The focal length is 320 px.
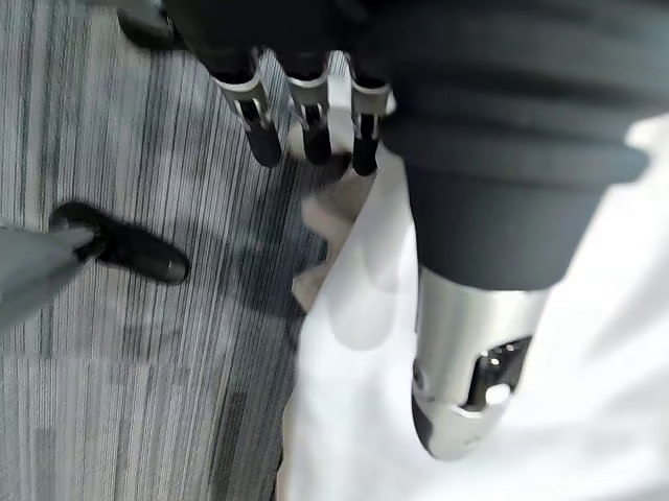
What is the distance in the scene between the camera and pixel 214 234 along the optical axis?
0.595 m

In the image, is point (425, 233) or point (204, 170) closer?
point (425, 233)

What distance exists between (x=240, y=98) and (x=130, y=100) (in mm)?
515

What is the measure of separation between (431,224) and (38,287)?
15.88 inches

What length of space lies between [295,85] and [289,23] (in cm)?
8.1

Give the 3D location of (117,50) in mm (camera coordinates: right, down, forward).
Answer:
(-345, -320, 480)

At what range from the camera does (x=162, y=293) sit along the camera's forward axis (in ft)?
2.005

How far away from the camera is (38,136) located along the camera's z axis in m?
0.493

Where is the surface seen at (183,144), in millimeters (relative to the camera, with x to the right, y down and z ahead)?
(-272, -197, 538)

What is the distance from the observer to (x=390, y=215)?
13.2 cm

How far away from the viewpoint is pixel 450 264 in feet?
0.202

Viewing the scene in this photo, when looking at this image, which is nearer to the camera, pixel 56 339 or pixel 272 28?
pixel 272 28

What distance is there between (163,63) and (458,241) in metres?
0.612

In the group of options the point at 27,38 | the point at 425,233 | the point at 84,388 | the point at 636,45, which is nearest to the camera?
the point at 636,45

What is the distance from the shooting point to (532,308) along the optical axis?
6.2 cm

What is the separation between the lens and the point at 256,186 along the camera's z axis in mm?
581

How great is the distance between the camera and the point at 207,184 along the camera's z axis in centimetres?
56.5

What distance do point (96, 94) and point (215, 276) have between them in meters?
0.345

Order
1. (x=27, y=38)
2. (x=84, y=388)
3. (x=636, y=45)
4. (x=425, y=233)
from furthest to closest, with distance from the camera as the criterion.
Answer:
1. (x=84, y=388)
2. (x=27, y=38)
3. (x=425, y=233)
4. (x=636, y=45)

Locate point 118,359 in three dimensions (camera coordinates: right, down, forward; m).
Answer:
(-0.444, 0.196, 0.625)

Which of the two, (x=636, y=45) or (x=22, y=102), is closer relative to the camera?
(x=636, y=45)

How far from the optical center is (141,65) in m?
0.492

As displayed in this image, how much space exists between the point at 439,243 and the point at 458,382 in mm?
33
